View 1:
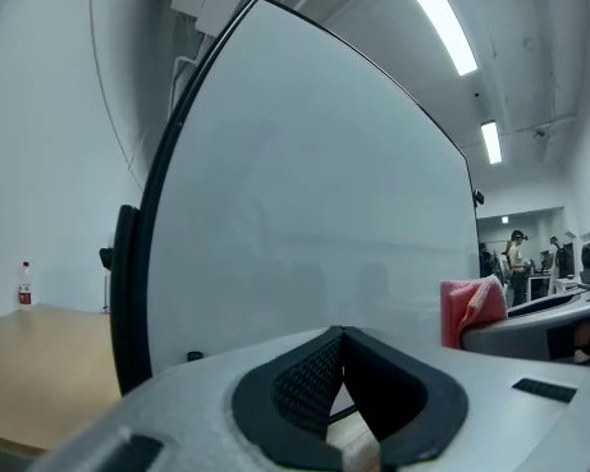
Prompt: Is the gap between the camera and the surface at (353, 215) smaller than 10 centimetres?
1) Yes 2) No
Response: 2

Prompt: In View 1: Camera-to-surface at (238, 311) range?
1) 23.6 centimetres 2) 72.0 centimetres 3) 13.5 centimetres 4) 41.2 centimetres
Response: 1

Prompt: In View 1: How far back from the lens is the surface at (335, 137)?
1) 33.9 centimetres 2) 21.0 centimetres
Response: 1

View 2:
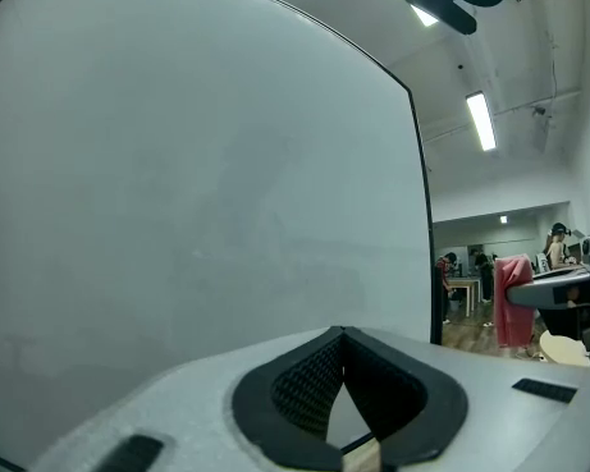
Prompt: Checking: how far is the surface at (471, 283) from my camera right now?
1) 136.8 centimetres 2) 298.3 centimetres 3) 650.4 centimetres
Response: 2

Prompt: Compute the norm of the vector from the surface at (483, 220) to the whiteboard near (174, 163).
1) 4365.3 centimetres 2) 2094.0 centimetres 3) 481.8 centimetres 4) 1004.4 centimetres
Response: 3

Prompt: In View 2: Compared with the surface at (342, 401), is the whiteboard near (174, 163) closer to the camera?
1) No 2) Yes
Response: 2

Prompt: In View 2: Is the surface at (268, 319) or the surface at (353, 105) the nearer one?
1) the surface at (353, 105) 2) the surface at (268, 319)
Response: 2

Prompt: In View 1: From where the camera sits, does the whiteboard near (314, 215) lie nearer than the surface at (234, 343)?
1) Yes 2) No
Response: 2

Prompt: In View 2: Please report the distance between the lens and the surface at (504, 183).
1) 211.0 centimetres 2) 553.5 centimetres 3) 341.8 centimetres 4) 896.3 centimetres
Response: 1

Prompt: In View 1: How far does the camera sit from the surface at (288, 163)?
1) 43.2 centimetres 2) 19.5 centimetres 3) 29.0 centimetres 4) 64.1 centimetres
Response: 3

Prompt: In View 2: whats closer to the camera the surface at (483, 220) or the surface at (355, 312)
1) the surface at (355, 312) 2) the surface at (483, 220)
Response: 1

